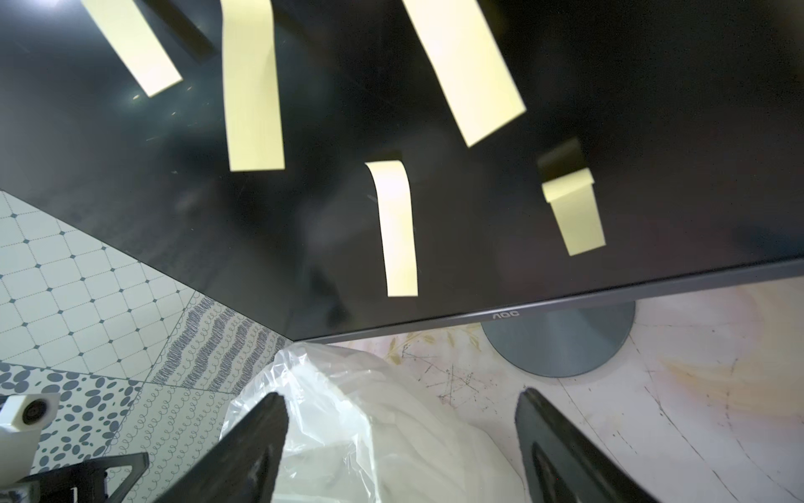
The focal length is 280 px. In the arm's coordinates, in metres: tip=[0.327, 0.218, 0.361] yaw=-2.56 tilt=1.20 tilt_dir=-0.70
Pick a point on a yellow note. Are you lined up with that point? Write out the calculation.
Yellow note: pixel (118, 18)
Spot straight below the gripper: (583, 454)
Gap right in the image ≈ -0.047 m
Gap up in the image ≈ 0.114 m
Image right, in the arm's axes = (cos(yaw), sin(yaw)) = (cos(-2.56), sin(-2.56)) = (-0.836, -0.549)
Image up, in the arm's axes = (-sin(yaw), cos(yaw)) = (0.549, -0.836)
Move = gap right × image right + gap up × image up = -0.047 × (-0.836, -0.549) + 0.114 × (0.549, -0.836) = (0.102, -0.070) m
Goal = tip + move = (0.327, 0.218) + (0.102, -0.070) = (0.429, 0.148) m
Length of the move = √(0.102² + (-0.070)²) = 0.124 m
Lined up (within 0.02 m)? 0.124 ≥ 0.02, so no
